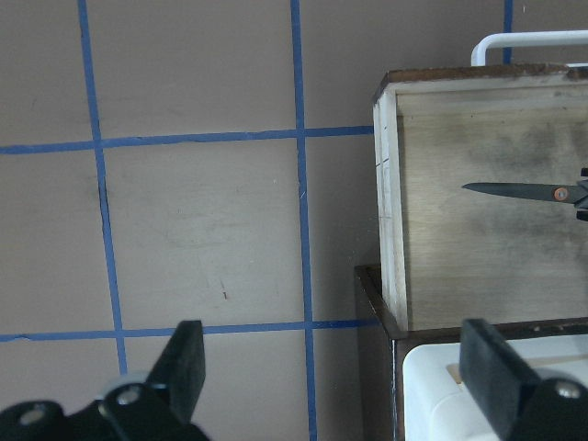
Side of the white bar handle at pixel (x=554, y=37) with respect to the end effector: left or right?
Right.
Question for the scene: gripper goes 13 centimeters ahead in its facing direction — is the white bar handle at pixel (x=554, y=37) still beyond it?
Yes.
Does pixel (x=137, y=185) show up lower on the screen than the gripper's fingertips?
No.
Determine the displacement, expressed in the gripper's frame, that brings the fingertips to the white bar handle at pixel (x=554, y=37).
Right by 19.5 centimeters; up by 14.7 centimeters; forward by 23.8 centimeters.
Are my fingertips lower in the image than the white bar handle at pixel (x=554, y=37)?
Yes.
